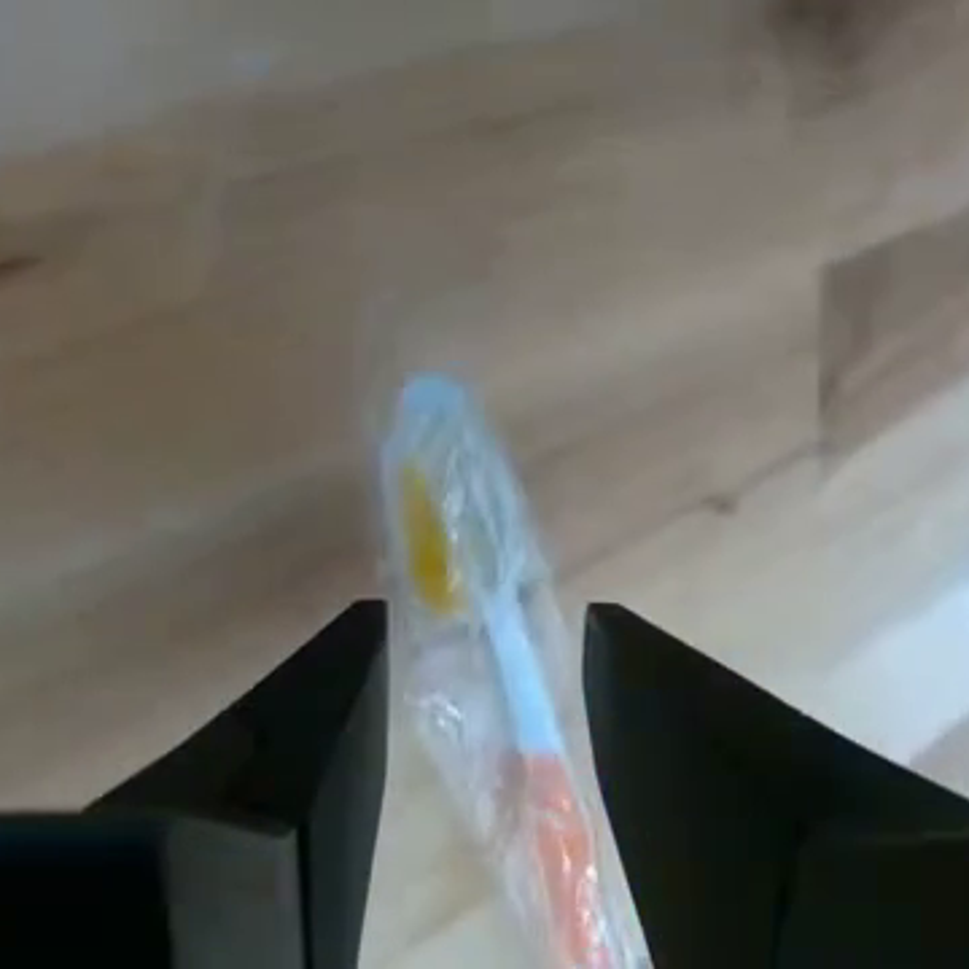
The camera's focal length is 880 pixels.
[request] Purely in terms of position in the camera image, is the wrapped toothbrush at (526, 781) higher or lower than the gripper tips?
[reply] lower
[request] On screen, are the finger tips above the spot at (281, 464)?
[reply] no
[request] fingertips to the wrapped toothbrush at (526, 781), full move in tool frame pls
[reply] right by 0.010 metres; down by 0.042 metres; forward by 0.024 metres
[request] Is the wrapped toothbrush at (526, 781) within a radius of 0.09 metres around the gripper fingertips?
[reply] yes
